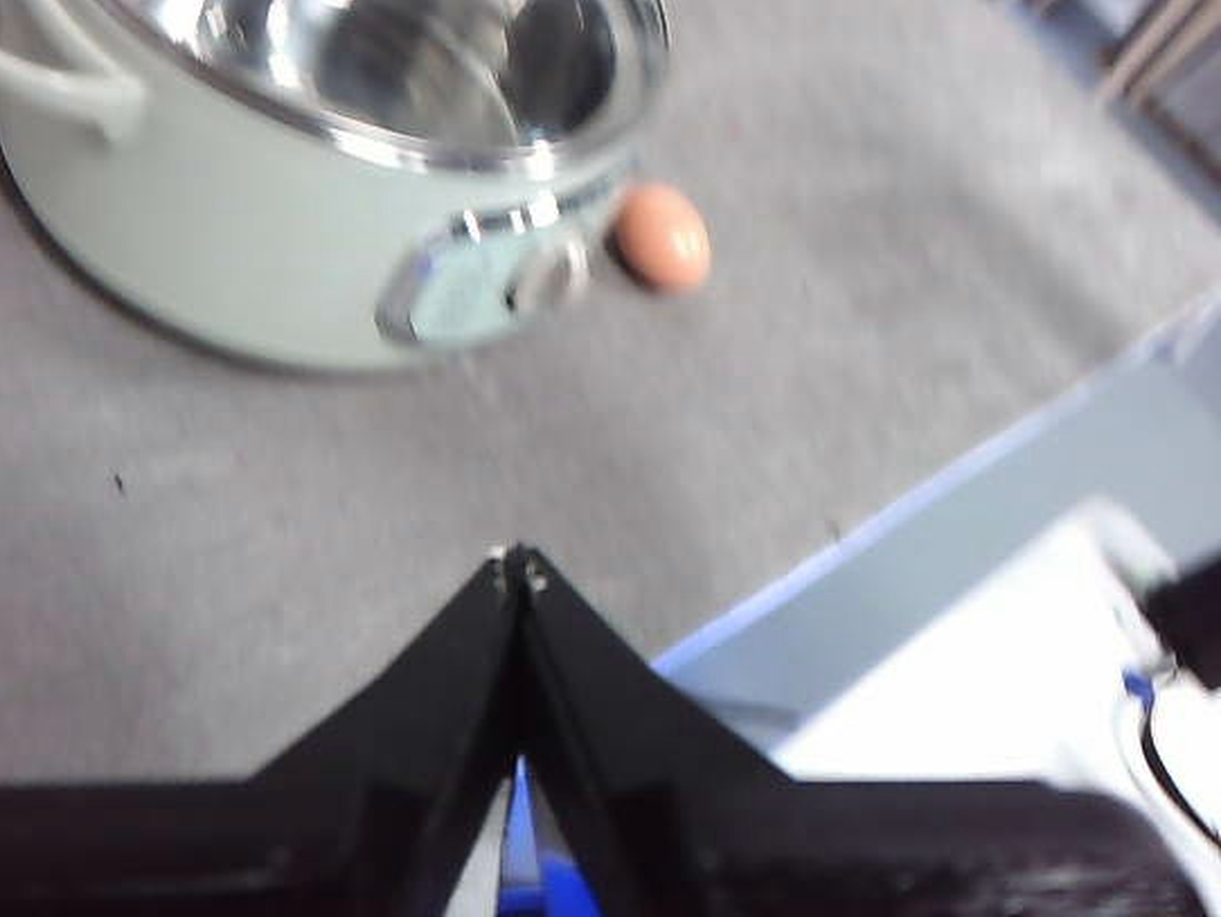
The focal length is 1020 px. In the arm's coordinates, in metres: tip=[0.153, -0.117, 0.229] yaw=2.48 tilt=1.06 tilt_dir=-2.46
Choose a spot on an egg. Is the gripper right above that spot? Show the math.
Egg: at (663, 239)
Going straight down, the gripper lands at: (229, 915)
Offset right in the image ≈ 0.159 m
Offset up in the image ≈ 0.309 m
Image right, in the arm's axes = (cos(yaw), sin(yaw)) = (cos(2.48), sin(2.48)) = (-0.789, 0.614)
Image up, in the arm's axes = (-sin(yaw), cos(yaw)) = (-0.614, -0.789)
Move = offset right * image right + offset up * image up = 0.159 * (-0.789, 0.614) + 0.309 * (-0.614, -0.789) = (-0.315, -0.146) m
Goal = tip + move = (0.153, -0.117) + (-0.315, -0.146) = (-0.162, -0.263) m
Length of the move = sqrt((-0.315)^2 + (-0.146)^2) = 0.347 m
Lined up (within 0.02 m)? 0.347 >= 0.02, so no
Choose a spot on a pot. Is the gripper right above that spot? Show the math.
Pot: at (298, 140)
Going straight down, the gripper lands at: (229, 915)
Offset right in the image ≈ -0.032 m, after correcting for the viewing angle (in raw pixels, the point is right of the landing spot)
Offset up in the image ≈ 0.180 m
Image right, in the arm's axes = (cos(yaw), sin(yaw)) = (cos(2.48), sin(2.48)) = (-0.789, 0.614)
Image up, in the arm's axes = (-sin(yaw), cos(yaw)) = (-0.614, -0.789)
Move = offset right * image right + offset up * image up = -0.032 * (-0.789, 0.614) + 0.180 * (-0.614, -0.789) = (-0.085, -0.162) m
Goal = tip + move = (0.153, -0.117) + (-0.085, -0.162) = (0.068, -0.279) m
Length of the move = sqrt((-0.085)^2 + (-0.162)^2) = 0.183 m
Lined up (within 0.02 m)? 0.183 >= 0.02, so no
